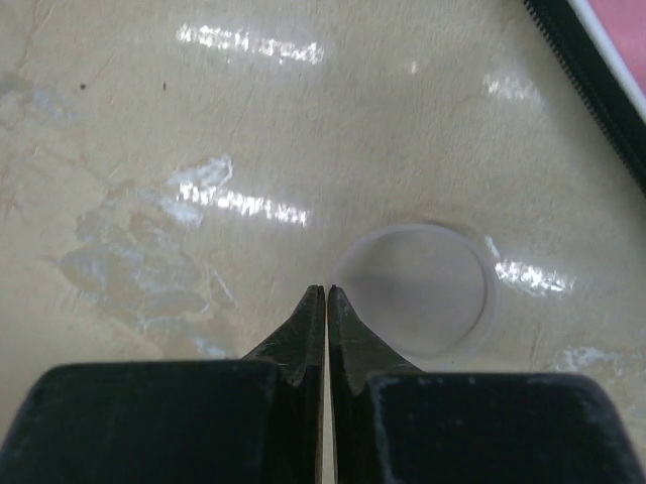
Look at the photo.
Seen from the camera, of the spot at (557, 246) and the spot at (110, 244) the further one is the spot at (110, 244).
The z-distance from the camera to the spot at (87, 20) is fifteen centimetres.
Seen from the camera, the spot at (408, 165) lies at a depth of fourteen centimetres.
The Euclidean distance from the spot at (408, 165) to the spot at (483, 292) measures six centimetres.
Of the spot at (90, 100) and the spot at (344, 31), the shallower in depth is the spot at (344, 31).
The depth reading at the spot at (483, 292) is fifteen centimetres.
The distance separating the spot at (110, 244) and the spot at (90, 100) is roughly six centimetres.
